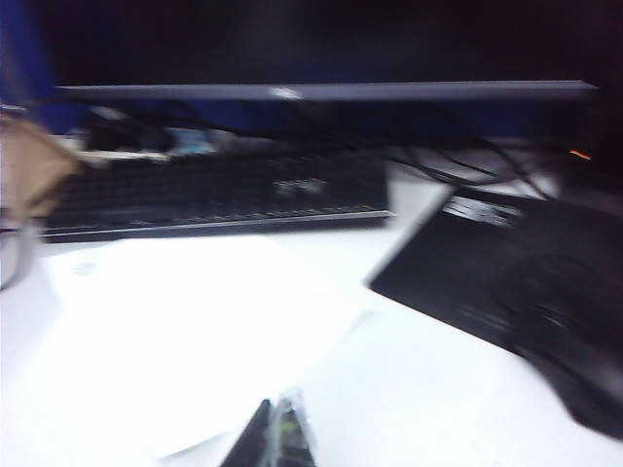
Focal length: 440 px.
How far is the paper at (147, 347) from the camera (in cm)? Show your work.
Actual span ≈ 27.9 cm
Endpoints: (41, 351), (335, 341)
Apparent span = √((335 − 41)² + (351 − 341)²) = 294 px
Distance = focal length × actual span / apparent span = 440 × 27.9 / 294 = 41.8 cm
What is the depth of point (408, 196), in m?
0.562
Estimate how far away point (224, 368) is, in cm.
38.6
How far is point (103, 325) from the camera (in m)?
0.438
